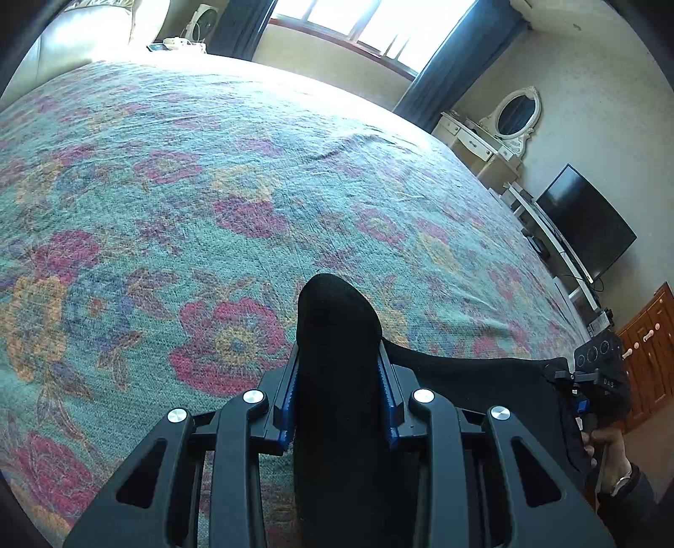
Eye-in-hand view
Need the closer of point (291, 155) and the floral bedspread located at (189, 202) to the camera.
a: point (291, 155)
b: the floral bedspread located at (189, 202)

b

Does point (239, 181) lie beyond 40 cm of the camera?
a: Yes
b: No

b

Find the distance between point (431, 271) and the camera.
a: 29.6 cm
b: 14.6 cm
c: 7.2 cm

a

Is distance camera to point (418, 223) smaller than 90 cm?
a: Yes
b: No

a

